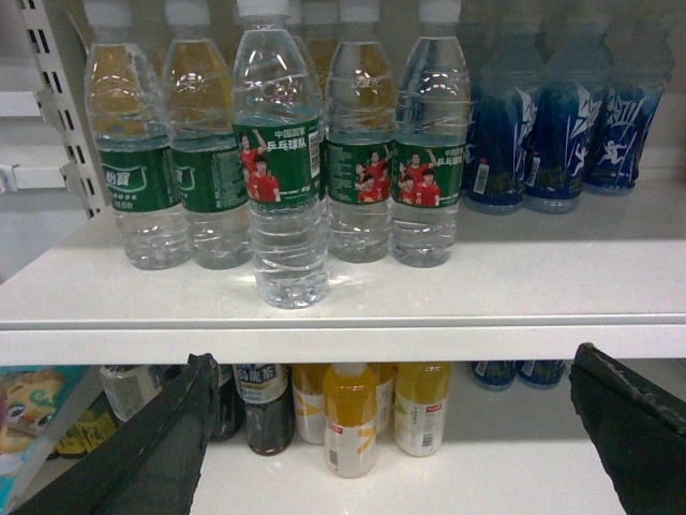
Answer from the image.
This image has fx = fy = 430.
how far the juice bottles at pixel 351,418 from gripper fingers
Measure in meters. 0.415
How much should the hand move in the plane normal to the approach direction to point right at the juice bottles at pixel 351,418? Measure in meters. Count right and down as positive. -0.014, 0.324
